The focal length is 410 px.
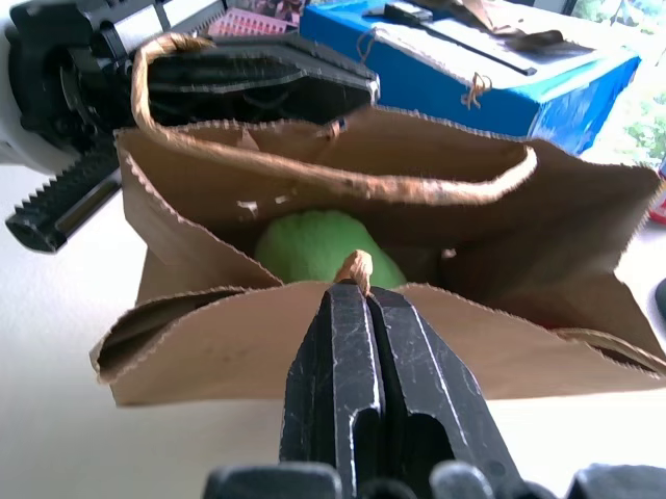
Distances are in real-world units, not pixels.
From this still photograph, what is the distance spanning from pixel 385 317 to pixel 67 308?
279 millimetres

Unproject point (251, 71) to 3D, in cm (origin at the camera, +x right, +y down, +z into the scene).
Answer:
(-2.1, -4.9, 11.1)

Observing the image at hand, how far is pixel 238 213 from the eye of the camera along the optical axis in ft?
0.427

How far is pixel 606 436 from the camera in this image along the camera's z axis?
0.240 metres

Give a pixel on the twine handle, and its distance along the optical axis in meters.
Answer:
(358,268), 0.093 meters

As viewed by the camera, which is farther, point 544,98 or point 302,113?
point 544,98

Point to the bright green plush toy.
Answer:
[317, 246]

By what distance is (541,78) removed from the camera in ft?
1.138

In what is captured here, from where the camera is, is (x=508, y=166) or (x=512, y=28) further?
(x=512, y=28)

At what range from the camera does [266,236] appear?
0.459 feet

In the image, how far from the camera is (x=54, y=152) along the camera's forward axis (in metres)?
0.145

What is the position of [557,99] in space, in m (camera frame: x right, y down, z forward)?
(0.187, -0.124, 0.332)

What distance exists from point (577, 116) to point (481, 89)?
144 mm

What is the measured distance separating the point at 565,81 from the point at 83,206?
1.270 feet

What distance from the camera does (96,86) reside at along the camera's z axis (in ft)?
0.405

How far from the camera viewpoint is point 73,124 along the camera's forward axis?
13.5 centimetres

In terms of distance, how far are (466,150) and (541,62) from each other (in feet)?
1.103

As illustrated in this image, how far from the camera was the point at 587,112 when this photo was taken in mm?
413

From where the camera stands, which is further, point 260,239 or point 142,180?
point 260,239
